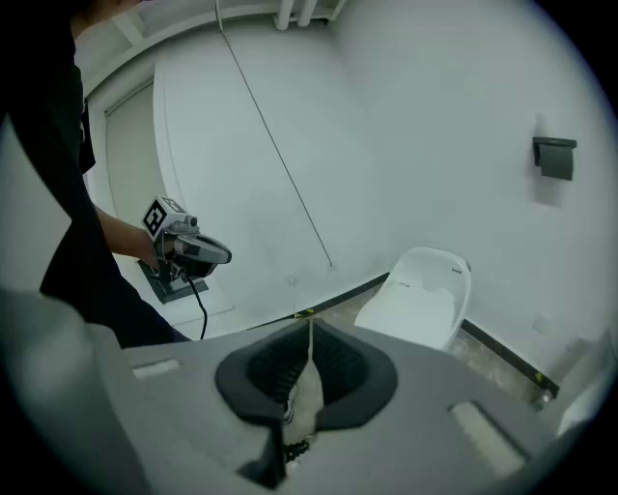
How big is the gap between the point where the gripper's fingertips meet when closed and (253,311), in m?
1.225

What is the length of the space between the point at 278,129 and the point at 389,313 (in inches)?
49.80

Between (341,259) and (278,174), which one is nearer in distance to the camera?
(278,174)

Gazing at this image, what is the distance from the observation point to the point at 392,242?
1234mm

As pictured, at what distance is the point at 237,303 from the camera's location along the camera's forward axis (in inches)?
42.28

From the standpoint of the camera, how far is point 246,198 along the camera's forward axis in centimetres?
90.4

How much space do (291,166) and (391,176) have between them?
77.4 centimetres

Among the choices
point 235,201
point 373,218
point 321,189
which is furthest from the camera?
point 373,218

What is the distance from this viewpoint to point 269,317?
3.867ft

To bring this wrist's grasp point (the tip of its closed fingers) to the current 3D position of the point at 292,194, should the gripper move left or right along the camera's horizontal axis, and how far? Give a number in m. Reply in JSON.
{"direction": "left", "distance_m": 0.115}

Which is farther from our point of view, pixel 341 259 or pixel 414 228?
pixel 341 259

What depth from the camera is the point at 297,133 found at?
2.830 feet

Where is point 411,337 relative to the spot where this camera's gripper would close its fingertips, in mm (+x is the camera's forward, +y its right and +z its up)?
(333, 399, -294)

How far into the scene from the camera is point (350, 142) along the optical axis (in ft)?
3.177

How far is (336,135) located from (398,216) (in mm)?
794

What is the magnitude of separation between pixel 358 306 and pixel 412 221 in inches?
33.05

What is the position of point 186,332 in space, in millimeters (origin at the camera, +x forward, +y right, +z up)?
(1020, -1162, -801)

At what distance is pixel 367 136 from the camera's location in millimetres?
988

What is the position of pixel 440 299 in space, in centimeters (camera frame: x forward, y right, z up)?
(51.7, 60.3, -23.8)

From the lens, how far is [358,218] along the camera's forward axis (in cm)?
116.2

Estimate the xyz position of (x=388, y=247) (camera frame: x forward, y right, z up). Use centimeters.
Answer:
(130.8, 76.2, -0.5)

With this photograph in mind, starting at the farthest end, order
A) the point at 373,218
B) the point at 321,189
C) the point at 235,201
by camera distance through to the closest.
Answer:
the point at 373,218
the point at 321,189
the point at 235,201

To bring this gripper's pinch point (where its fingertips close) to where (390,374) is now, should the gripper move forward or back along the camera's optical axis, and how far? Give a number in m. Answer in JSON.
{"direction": "back", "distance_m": 0.065}

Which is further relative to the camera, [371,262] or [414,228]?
[371,262]

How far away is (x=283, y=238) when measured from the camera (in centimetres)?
104.3

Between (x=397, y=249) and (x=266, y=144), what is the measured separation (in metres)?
1.340

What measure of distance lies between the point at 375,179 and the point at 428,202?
488mm
